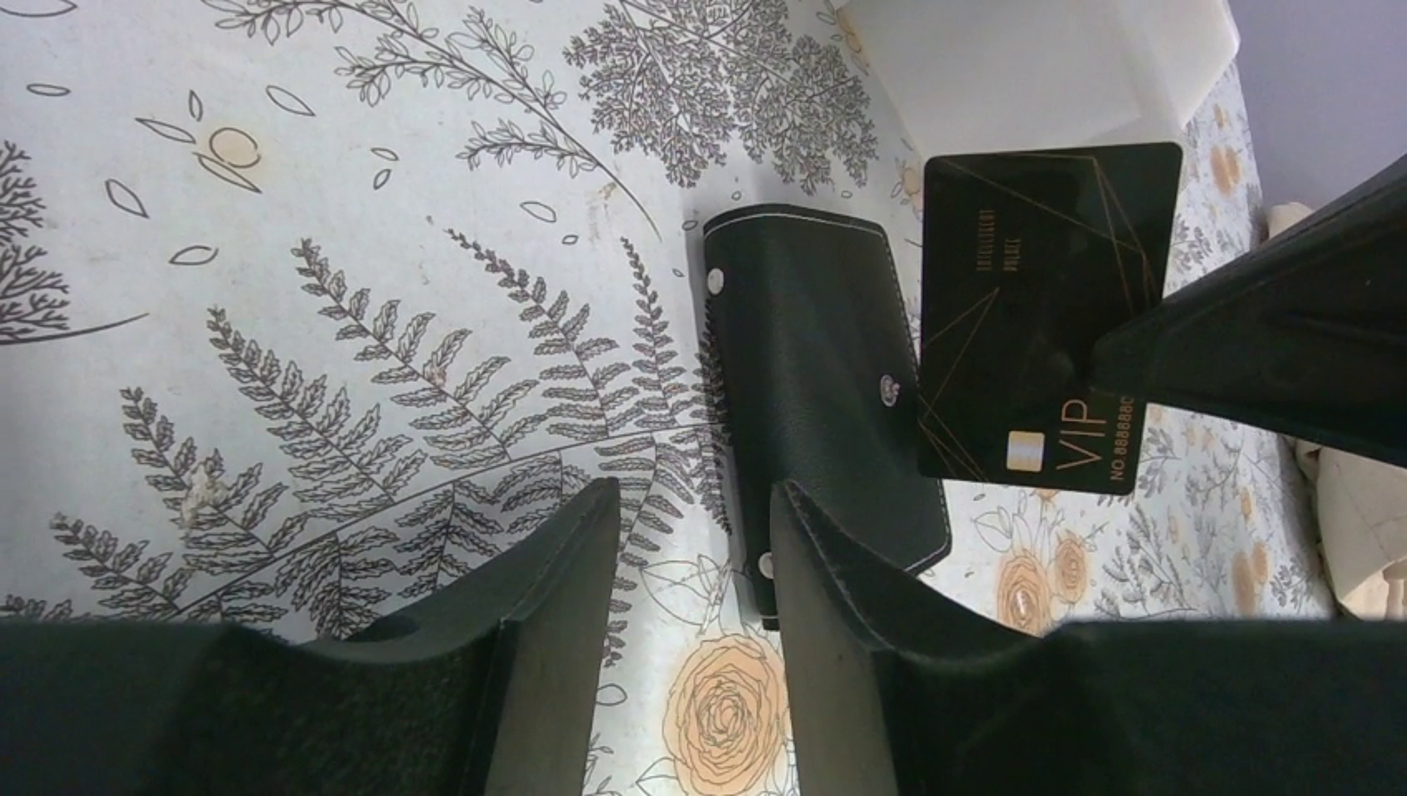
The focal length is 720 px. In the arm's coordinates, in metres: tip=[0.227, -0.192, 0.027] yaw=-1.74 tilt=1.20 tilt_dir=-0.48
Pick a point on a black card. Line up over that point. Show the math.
Black card: pixel (1047, 223)
Where the gripper would land: (636, 502)
Error right in the picture ≈ 0.064 m
Error up in the picture ≈ 0.063 m
Picture right, in the arm's axes = (cos(yaw), sin(yaw)) = (cos(-1.74), sin(-1.74)) = (-0.168, -0.986)
Picture up, in the arm's axes = (-sin(yaw), cos(yaw)) = (0.986, -0.168)
Move = error right × picture right + error up × picture up = 0.064 × (-0.168, -0.986) + 0.063 × (0.986, -0.168) = (0.051, -0.074) m
New position = tip + move = (0.227, -0.192) + (0.051, -0.074) = (0.278, -0.266) m
Distance to move = √(0.051² + (-0.074)²) = 0.090 m
Already lined up (within 0.02 m)? 0.090 ≥ 0.02, so no
